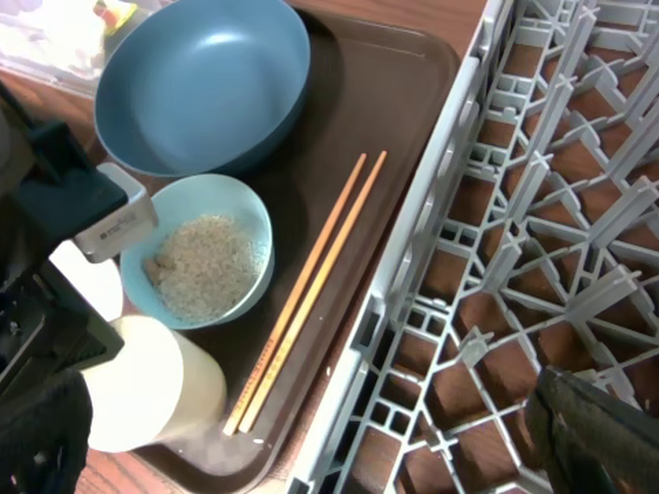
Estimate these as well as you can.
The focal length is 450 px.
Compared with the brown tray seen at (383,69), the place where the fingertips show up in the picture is lower.
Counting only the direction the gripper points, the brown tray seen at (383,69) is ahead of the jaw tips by 14.0 inches.
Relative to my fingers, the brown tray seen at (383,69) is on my right.
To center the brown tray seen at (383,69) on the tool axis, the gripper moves 2.8 inches to the right and 1.9 inches up.
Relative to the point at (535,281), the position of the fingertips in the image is lower.
